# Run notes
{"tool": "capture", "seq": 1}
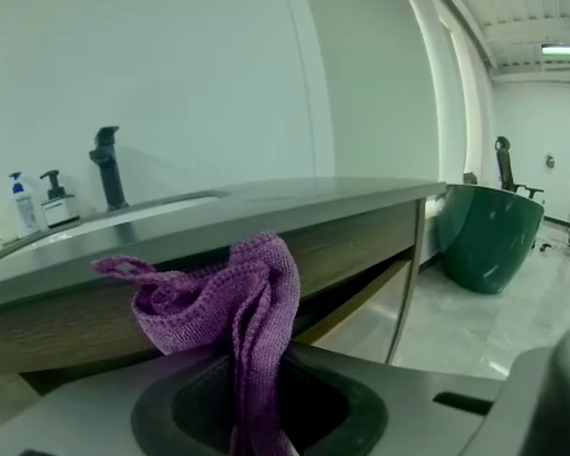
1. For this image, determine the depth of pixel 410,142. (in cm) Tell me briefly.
The range from the camera to pixel 410,142 is 123.4 cm.
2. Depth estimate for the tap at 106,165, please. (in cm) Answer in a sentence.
Judging by eye, the tap at 106,165 is 31.6 cm from the camera.
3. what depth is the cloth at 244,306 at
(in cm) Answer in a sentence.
The cloth at 244,306 appears at a camera distance of 8.9 cm.
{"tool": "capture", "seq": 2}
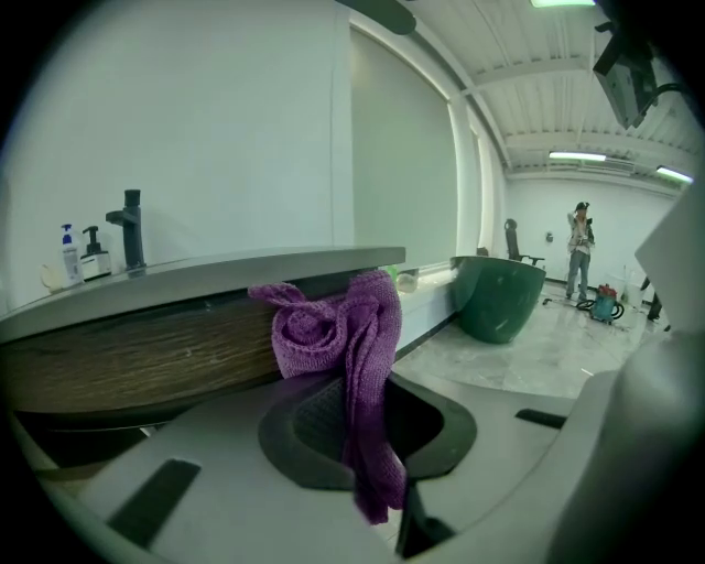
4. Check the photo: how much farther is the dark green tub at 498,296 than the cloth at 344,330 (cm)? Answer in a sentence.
Subtracting the depth of the cloth at 344,330 from that of the dark green tub at 498,296 gives 83.3 cm.
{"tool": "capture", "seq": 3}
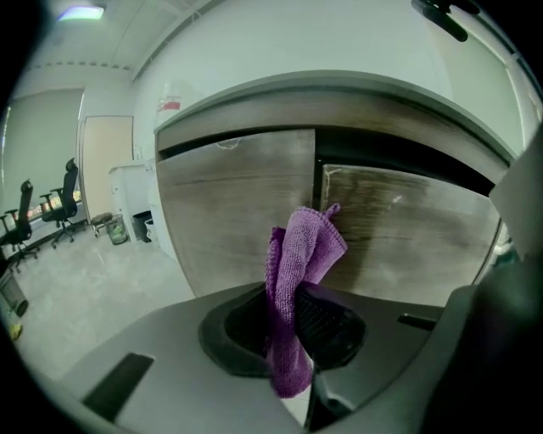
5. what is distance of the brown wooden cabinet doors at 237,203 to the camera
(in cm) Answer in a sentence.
The brown wooden cabinet doors at 237,203 lie at roughly 20.3 cm from the camera.
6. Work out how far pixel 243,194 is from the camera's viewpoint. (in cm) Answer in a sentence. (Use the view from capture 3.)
Judging by eye, pixel 243,194 is 19.4 cm from the camera.
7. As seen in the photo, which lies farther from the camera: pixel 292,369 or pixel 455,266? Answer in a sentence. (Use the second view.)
Comparing how far pixel 292,369 and pixel 455,266 are from the camera, the farther is pixel 455,266.
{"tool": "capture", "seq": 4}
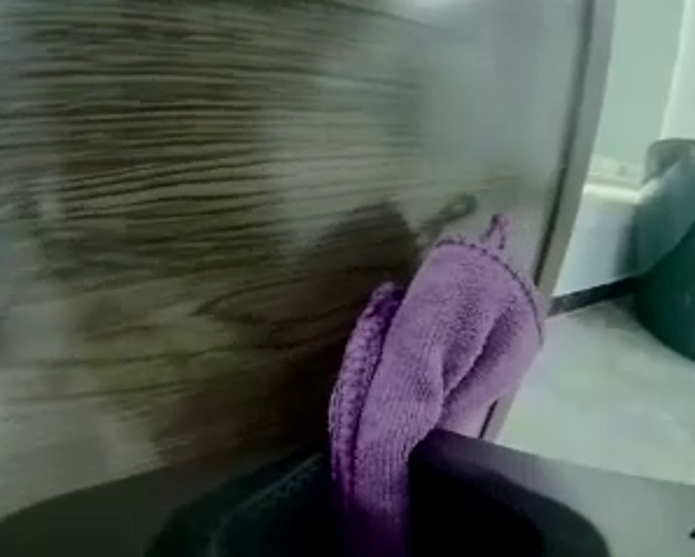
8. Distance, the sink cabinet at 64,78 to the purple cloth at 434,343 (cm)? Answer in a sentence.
The actual distance between the sink cabinet at 64,78 and the purple cloth at 434,343 is close to 9.7 cm.
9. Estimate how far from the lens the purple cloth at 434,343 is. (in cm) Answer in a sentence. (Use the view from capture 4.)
From the lens, the purple cloth at 434,343 is about 9.2 cm away.
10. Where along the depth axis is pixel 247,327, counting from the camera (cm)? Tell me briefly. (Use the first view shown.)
The camera's distance to pixel 247,327 comes out to 8.6 cm.
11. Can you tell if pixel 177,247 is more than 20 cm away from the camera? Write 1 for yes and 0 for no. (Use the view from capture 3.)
1
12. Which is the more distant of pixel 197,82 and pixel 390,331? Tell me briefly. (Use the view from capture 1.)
For pixel 197,82 versus pixel 390,331, the deeper object is pixel 197,82.
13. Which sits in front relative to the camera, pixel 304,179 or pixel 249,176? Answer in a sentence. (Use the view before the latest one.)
Of pixel 304,179 and pixel 249,176, nearest the camera position is pixel 304,179.
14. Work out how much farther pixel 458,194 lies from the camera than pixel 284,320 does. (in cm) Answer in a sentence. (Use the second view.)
Along the depth axis, pixel 458,194 lies beyond pixel 284,320 by 149.0 cm.
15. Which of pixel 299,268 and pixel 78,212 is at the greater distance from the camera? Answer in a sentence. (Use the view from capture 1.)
Between pixel 299,268 and pixel 78,212, the more distant from the lens is pixel 78,212.
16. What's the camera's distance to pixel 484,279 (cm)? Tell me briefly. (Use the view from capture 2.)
The distance from the camera to pixel 484,279 is 96.8 cm.
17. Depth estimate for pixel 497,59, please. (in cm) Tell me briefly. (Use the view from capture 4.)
Pixel 497,59 appears at a camera distance of 8.2 cm.
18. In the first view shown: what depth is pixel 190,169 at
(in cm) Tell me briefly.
The photo places pixel 190,169 at a depth of 49.1 cm.
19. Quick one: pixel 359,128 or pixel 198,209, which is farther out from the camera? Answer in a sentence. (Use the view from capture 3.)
Seen from the camera, of pixel 198,209 and pixel 359,128 the further one is pixel 198,209.
